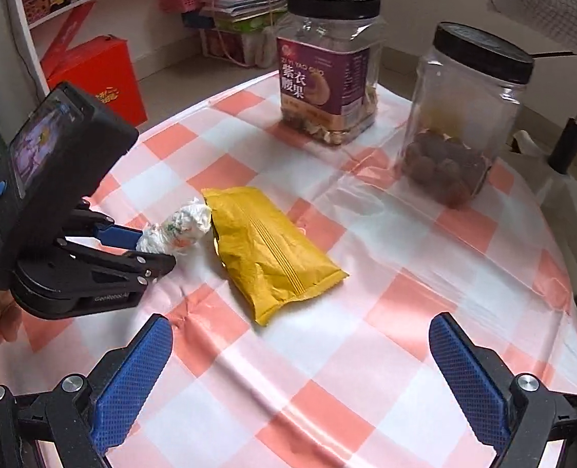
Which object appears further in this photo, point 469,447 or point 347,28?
point 347,28

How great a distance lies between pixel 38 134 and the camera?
11.7 cm

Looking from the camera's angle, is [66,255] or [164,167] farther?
[164,167]

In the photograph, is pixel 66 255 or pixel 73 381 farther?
pixel 66 255

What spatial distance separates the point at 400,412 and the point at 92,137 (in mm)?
233

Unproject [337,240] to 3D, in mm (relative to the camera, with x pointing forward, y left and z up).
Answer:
(262, -41, -5)

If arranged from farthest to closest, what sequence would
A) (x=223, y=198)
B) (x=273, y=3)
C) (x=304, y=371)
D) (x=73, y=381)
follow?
(x=273, y=3) → (x=223, y=198) → (x=304, y=371) → (x=73, y=381)

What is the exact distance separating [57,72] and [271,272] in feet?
2.828

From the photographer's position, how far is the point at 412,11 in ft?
2.829

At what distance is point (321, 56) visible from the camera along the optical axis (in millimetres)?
262

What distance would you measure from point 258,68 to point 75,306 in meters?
1.181

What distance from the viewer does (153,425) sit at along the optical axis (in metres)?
0.173

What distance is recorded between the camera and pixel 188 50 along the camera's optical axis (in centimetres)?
123.6

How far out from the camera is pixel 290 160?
327 mm

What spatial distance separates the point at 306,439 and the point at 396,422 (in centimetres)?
5.9

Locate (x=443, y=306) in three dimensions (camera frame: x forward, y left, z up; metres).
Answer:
(0.220, -0.119, -0.057)

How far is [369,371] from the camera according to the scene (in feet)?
0.642

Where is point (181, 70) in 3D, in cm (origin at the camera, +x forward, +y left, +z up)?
(116.2, 45.9, 69.0)

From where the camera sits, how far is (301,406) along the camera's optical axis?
0.601 feet

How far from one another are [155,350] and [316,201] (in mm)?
215

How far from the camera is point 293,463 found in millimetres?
160

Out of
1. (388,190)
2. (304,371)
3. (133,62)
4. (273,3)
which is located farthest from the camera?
(133,62)

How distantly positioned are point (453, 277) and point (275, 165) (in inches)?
8.01
